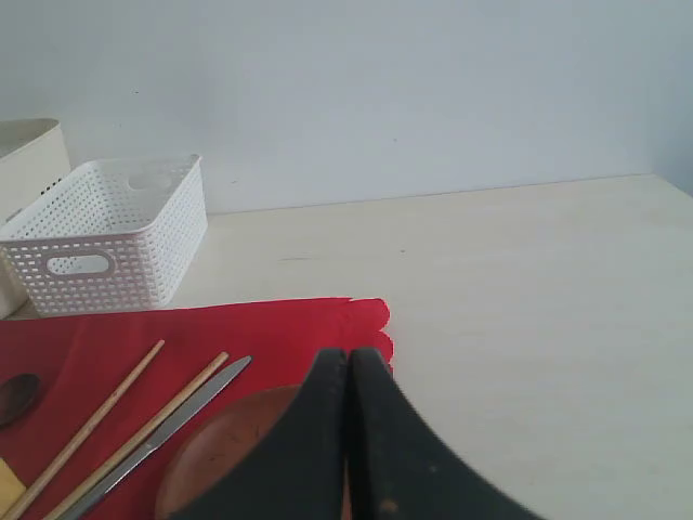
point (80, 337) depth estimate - 46 centimetres
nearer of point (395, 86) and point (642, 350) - Point (642, 350)
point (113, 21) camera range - 59 centimetres
